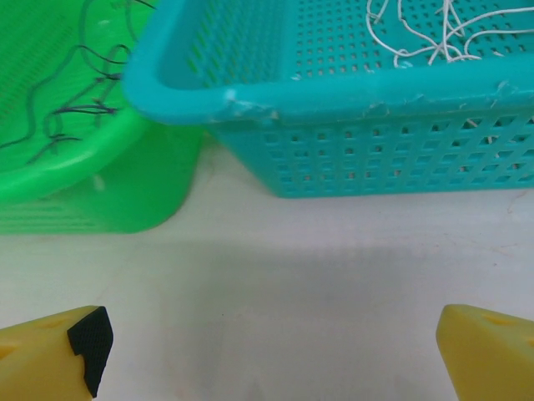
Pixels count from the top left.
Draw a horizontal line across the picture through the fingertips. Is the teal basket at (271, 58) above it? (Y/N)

Y

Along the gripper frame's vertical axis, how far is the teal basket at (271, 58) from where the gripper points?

up: 6.0 centimeters

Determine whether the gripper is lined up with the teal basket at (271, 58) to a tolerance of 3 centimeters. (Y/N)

N

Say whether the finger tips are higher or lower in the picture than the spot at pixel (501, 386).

higher

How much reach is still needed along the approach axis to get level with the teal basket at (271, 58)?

21.5 centimeters

